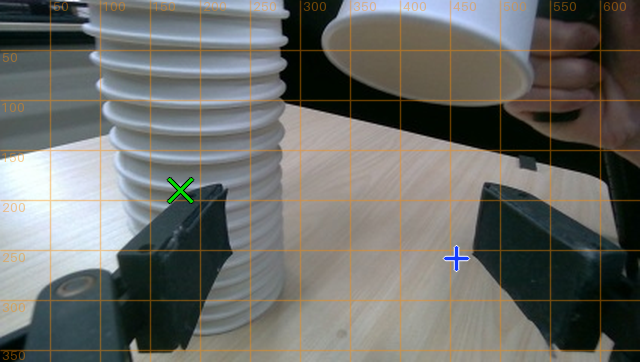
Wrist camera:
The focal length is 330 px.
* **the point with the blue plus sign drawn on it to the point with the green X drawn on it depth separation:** 119 mm.
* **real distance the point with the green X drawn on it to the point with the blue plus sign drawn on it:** 220 mm.
